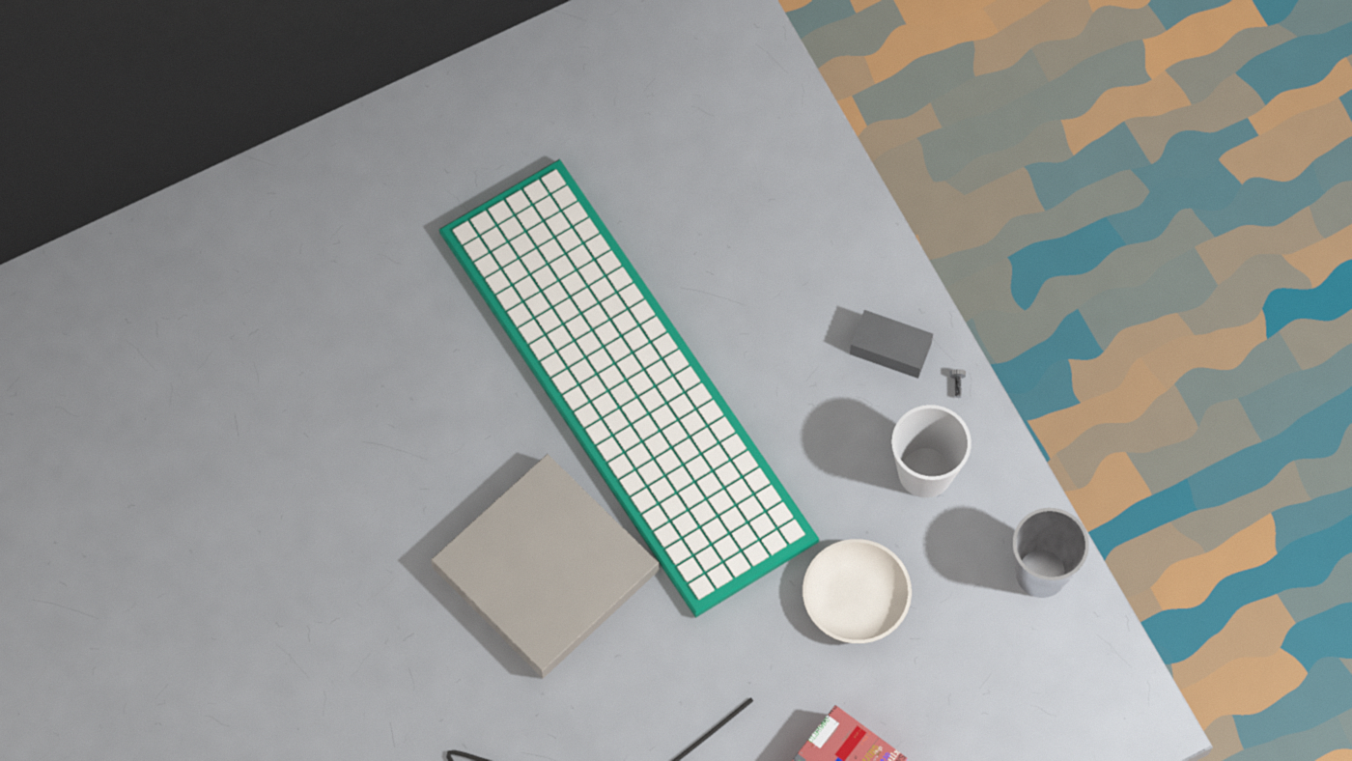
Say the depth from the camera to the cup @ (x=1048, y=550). 3.18 metres.
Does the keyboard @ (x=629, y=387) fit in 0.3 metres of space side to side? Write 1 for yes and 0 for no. 1
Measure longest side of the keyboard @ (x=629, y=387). 0.43 metres.
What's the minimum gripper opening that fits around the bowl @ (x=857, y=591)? 0.09 metres.
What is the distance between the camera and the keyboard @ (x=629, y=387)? 3.22 metres.
